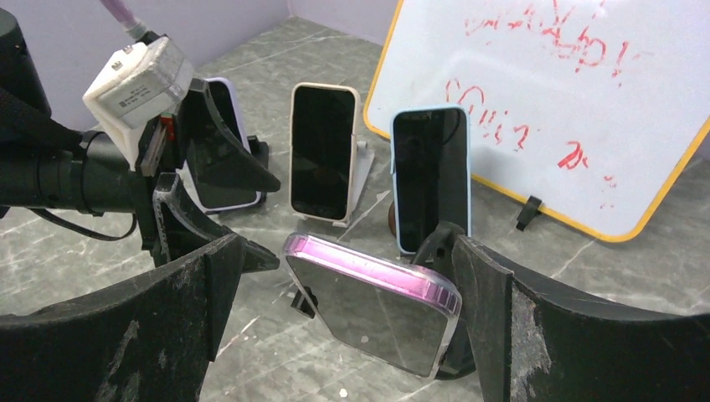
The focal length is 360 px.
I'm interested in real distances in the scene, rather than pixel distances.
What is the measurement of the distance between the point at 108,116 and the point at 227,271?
0.131m

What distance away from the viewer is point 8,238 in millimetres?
481

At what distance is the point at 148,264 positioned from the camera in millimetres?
430

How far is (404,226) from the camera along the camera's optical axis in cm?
37.6

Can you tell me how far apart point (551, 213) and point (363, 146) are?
241mm

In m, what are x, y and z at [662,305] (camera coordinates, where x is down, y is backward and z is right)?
(0.100, -0.339, 0.284)

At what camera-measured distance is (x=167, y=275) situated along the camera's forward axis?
3.84 inches

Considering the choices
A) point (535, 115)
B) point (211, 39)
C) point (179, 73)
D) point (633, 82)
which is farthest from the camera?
point (211, 39)

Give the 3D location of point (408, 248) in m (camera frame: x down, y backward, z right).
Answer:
(0.052, -0.383, 0.049)

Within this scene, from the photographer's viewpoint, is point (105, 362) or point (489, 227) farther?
point (489, 227)

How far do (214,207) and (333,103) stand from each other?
0.202m

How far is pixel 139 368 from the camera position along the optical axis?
8.1 cm

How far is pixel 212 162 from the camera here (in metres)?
0.328

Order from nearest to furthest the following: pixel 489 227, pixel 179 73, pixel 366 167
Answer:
pixel 179 73, pixel 489 227, pixel 366 167

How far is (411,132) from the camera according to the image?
13.75 inches

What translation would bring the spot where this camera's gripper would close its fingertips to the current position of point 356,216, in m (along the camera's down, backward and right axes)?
(0.002, -0.294, -0.001)

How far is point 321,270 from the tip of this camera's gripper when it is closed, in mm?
15

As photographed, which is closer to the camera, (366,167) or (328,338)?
(328,338)

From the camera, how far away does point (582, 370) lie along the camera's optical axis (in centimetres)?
6.3

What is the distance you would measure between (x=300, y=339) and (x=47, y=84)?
0.579 meters

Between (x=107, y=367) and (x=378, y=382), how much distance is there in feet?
0.960

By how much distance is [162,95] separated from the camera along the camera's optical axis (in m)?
0.197

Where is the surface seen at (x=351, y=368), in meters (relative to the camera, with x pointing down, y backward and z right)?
(0.156, -0.333, -0.010)

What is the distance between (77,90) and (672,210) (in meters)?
0.867

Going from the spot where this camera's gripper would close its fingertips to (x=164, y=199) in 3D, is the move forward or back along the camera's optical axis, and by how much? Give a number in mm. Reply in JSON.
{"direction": "forward", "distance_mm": 54}

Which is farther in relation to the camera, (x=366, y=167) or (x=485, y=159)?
(x=366, y=167)

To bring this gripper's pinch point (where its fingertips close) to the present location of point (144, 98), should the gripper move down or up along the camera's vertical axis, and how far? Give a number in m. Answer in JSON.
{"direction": "up", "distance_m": 0.073}
